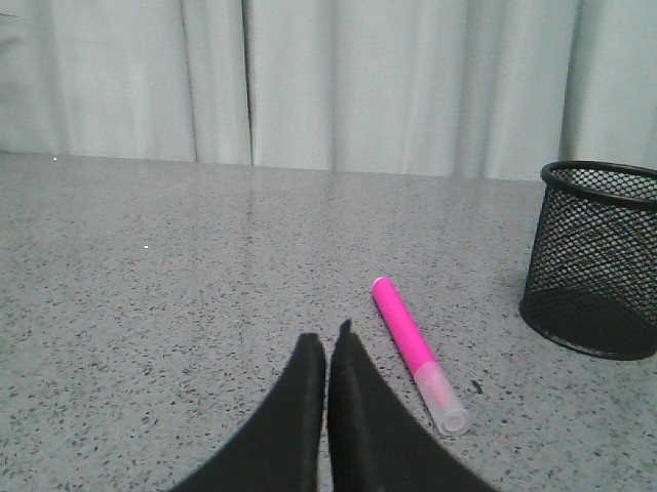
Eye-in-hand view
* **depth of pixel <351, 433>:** 7.5 cm
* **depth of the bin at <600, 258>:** 28.3 cm
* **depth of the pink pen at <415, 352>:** 26.8 cm
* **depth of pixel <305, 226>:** 46.6 cm
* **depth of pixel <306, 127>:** 64.3 cm
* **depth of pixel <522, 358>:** 28.9 cm
